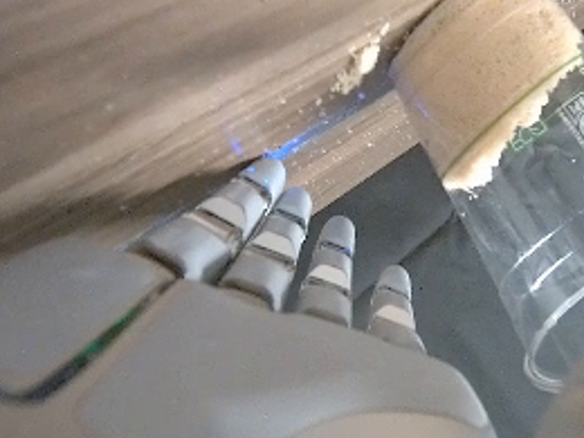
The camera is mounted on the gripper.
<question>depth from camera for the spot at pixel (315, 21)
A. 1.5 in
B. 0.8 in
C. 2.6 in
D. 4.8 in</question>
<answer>D</answer>
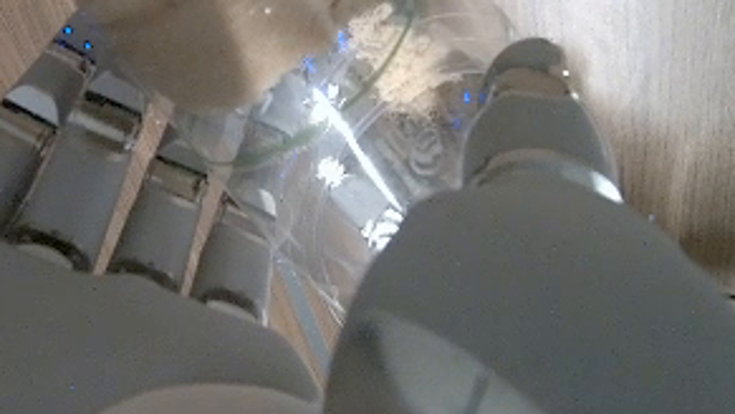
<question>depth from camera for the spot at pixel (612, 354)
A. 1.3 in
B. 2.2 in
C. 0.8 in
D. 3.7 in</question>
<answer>B</answer>
